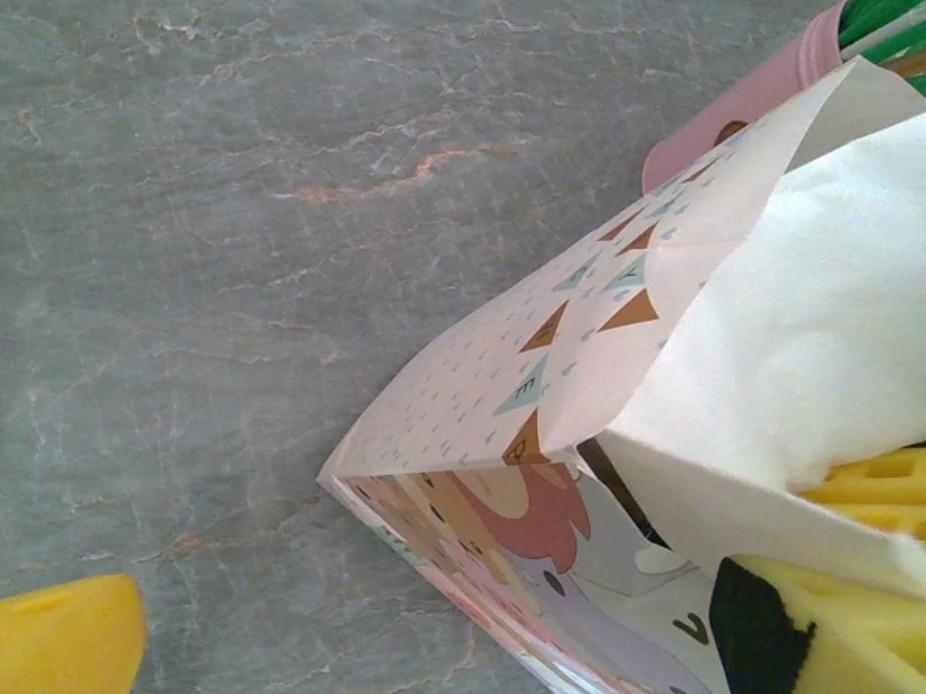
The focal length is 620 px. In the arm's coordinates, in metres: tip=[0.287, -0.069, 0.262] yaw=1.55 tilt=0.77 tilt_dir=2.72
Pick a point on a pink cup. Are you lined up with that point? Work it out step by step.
Pink cup: at (809, 57)
Where the gripper would land if lowered vertically: (264, 535)
Offset right in the picture ≈ 0.254 m
Offset up in the picture ≈ 0.244 m
Picture right, in the arm's axes = (cos(yaw), sin(yaw)) = (cos(1.55), sin(1.55)) = (0.021, 1.000)
Picture up, in the arm's axes = (-sin(yaw), cos(yaw)) = (-1.000, 0.021)
Move = offset right × picture right + offset up × picture up = 0.254 × (0.021, 1.000) + 0.244 × (-1.000, 0.021) = (-0.239, 0.259) m
New position = tip + move = (0.287, -0.069) + (-0.239, 0.259) = (0.048, 0.190) m
Length of the move = √((-0.239)² + 0.259²) = 0.352 m
Lined up (within 0.02 m)? 0.352 ≥ 0.02, so no
